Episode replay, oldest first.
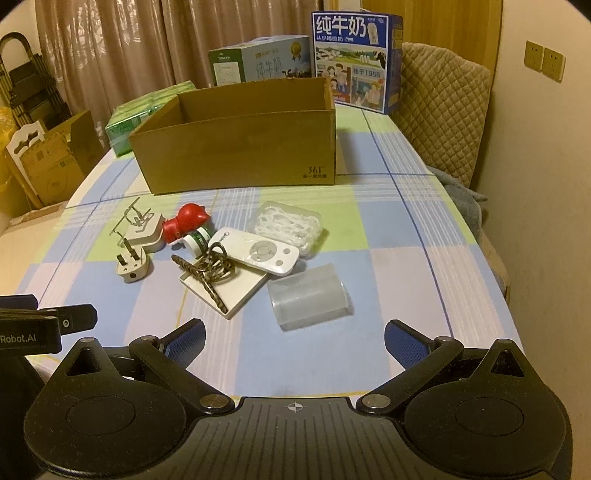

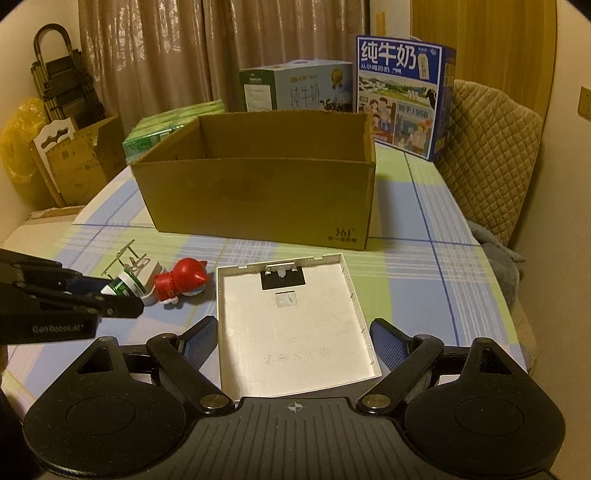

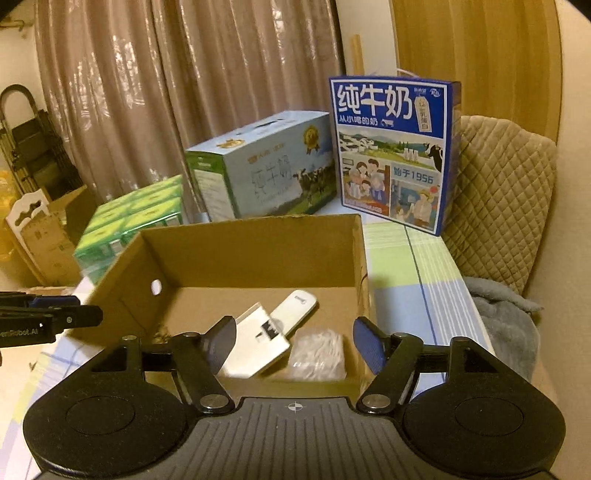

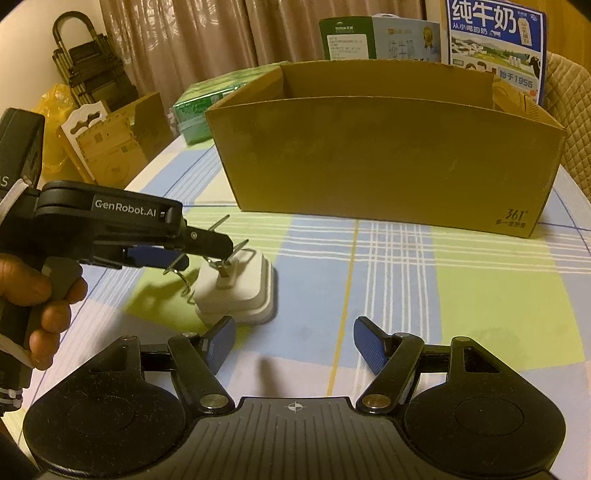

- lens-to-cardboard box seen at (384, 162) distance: 22 centimeters
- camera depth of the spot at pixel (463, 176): 20 centimeters
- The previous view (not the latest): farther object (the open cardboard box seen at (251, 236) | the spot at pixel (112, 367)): The open cardboard box seen at (251, 236)
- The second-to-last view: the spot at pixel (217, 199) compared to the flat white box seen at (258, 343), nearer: The flat white box seen at (258, 343)
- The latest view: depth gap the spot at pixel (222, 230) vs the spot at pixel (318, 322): 10 centimeters
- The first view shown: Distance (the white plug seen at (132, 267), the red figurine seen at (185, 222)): 10 centimeters
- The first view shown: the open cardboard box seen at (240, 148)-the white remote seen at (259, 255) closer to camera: The white remote
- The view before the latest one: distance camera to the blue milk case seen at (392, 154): 44 centimeters
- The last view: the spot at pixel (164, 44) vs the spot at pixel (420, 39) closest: The spot at pixel (420, 39)
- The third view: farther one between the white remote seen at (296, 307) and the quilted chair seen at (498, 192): The quilted chair
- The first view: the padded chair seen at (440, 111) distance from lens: 69 centimeters
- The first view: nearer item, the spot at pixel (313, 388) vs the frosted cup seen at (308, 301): The spot at pixel (313, 388)
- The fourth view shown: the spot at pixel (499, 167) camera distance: 18 centimeters
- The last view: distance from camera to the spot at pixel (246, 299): 20 centimeters
